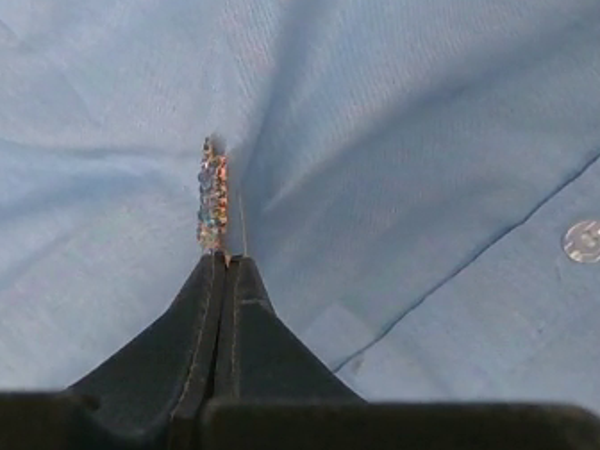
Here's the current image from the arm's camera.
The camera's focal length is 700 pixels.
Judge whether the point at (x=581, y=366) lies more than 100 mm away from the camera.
yes

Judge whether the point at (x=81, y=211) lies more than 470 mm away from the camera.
no

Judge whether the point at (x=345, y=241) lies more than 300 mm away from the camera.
no

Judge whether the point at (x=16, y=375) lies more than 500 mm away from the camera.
no

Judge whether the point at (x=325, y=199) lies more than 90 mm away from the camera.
yes

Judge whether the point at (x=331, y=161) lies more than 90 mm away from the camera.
yes

